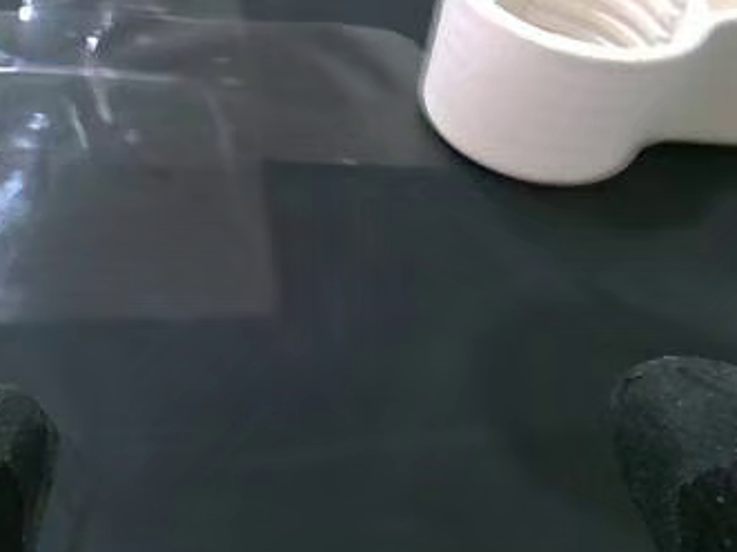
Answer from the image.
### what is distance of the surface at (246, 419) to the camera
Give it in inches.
Approximately 6.7 in.

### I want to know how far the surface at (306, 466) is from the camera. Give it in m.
About 0.167 m.

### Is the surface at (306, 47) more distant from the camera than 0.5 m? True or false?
False

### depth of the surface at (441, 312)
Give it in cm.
It's roughly 19.7 cm from the lens.

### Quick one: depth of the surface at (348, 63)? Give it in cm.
Close to 24.9 cm.

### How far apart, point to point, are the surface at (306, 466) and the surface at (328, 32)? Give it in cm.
The distance is about 13.6 cm.

